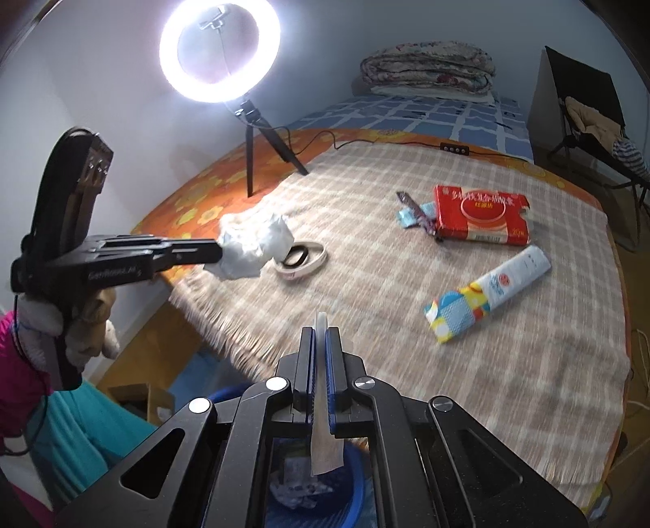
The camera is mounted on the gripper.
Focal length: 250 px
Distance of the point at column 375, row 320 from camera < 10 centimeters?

no

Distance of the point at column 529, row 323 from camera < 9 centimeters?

no

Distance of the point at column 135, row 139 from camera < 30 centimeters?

no

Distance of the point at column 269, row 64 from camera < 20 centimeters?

no

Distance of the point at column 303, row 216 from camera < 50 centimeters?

yes

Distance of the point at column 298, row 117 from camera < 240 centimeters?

yes

